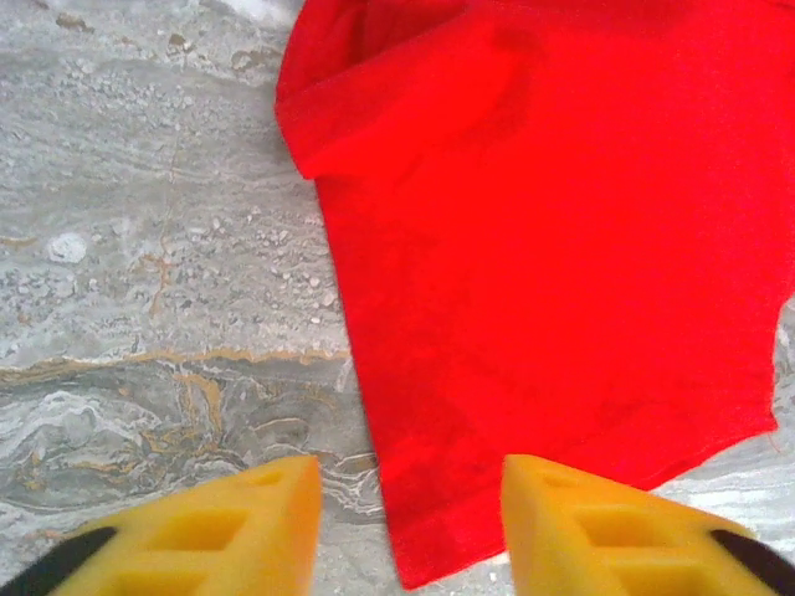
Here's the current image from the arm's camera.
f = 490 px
left or right for the red cloth at (x=553, y=179)
Options: right | left
Answer:
right
In the hand cam, gripper up or down to aim squarely at the red cloth at (x=553, y=179)?
Options: up | down
Answer:
up
Along the gripper's axis, how far is the red cloth at (x=553, y=179) ahead of the jaws?
Options: 124 millimeters | 88 millimeters | 246 millimeters | 175 millimeters
Answer:
124 millimeters
